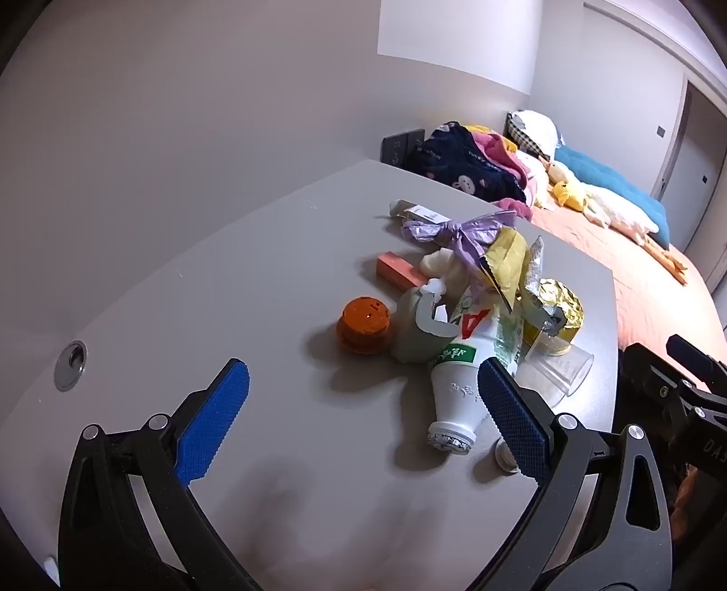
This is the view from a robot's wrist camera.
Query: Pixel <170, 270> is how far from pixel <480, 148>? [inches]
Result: Around 25.5 in
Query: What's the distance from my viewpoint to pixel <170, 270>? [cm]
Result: Around 27.3 cm
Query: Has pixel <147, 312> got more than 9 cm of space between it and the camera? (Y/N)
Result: Y
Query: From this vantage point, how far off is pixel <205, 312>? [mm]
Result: Around 238 mm
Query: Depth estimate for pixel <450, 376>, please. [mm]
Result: Around 178 mm
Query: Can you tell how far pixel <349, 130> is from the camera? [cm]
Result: Around 42.2 cm
